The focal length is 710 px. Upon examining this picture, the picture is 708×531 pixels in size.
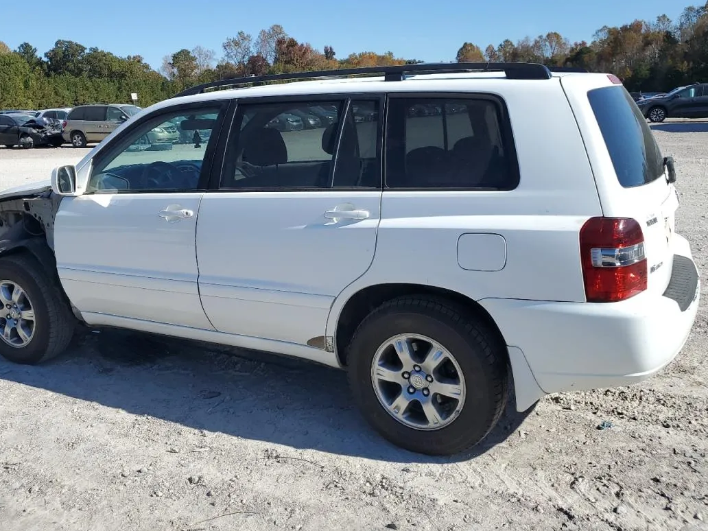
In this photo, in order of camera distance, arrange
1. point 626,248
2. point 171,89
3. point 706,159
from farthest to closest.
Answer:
1. point 171,89
2. point 706,159
3. point 626,248

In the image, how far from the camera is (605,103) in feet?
11.7

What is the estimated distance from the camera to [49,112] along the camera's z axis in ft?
112

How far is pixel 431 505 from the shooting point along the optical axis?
3280mm

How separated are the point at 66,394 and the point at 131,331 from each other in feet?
3.13

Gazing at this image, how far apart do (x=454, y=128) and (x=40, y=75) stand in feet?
210

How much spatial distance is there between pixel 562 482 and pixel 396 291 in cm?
121

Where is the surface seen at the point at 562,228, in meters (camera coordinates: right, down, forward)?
(0.93, -0.17, 3.23)

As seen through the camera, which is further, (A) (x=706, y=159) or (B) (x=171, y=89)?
(B) (x=171, y=89)

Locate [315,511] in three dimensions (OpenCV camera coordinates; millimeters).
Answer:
(-176, 1110, 3249)

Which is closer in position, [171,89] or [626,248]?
[626,248]

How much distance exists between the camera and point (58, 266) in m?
4.81

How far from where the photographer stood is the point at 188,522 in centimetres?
318

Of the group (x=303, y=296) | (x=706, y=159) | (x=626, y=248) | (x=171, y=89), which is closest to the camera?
(x=626, y=248)

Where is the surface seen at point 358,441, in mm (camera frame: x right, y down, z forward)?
(23, 957, 3911)

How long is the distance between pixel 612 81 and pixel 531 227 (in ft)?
3.75

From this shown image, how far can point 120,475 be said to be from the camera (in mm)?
3578

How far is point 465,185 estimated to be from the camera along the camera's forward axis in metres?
3.53

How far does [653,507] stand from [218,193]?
2.77 metres

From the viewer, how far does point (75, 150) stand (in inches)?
1163

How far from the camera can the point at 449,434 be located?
3628 millimetres

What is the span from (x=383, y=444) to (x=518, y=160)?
1.65m

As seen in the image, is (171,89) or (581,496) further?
(171,89)
